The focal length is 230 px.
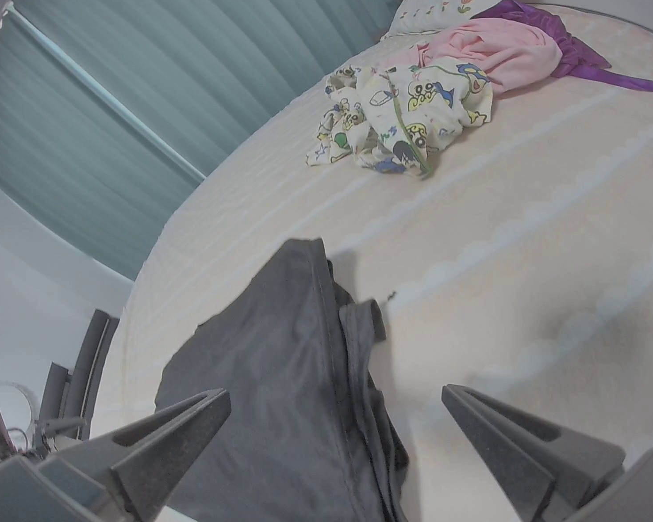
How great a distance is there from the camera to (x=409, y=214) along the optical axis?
0.194 m

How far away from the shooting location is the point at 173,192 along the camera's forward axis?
1521 mm

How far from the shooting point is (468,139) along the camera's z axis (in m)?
0.201

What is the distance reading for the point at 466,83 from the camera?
0.177 meters

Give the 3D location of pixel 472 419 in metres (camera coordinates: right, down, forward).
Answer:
(0.051, 0.054, 0.060)

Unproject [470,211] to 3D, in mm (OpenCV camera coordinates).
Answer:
(112, -40, 159)

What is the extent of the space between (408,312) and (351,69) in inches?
12.87

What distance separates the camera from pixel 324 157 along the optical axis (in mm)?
335

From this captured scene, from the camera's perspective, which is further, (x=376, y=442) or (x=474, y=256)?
(x=474, y=256)

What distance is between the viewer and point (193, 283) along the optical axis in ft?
1.342

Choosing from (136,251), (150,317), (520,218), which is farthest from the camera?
(136,251)

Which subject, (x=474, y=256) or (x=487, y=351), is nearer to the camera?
(x=487, y=351)

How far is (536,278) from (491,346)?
51 mm

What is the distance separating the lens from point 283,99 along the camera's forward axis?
4.099ft

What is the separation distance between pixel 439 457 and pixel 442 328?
0.247ft

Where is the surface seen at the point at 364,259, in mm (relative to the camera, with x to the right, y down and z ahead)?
(33, -1, 196)

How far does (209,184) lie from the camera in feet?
3.166

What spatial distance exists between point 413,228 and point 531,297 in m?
0.103

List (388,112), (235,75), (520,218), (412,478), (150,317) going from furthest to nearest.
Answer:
(235,75) → (150,317) → (388,112) → (520,218) → (412,478)

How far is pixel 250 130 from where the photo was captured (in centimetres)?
135.4

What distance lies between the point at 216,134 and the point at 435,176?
1.580m

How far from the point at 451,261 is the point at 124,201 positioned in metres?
2.184

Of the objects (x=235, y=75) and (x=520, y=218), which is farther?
(x=235, y=75)
